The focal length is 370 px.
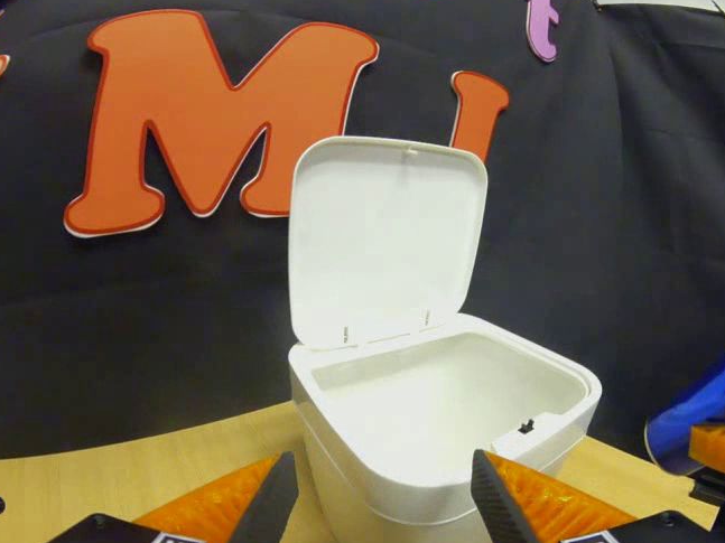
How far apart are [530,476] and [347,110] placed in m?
0.51

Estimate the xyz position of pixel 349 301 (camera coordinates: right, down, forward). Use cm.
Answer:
(-1.3, 3.2, 33.2)

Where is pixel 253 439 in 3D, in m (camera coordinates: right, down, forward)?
(-0.178, 0.298, 0.493)

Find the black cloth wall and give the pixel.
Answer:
[675, 209]

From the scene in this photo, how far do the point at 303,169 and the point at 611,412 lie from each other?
38.23 inches

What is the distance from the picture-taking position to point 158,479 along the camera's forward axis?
391 mm

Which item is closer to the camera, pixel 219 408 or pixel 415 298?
pixel 415 298

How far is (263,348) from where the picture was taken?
0.54 m

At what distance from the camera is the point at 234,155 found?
0.40 meters

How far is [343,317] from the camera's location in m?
0.33

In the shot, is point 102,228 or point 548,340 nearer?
point 102,228

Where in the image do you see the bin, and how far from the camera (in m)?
[439,422], 0.407 m

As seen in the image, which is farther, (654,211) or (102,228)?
(654,211)

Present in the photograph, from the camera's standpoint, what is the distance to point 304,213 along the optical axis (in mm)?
278

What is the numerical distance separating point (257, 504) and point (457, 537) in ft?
0.65

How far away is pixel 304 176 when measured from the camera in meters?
0.27

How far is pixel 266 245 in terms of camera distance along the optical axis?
1.585 feet

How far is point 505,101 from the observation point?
2.057ft

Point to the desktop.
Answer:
[114,473]

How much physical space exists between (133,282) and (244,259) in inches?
6.13
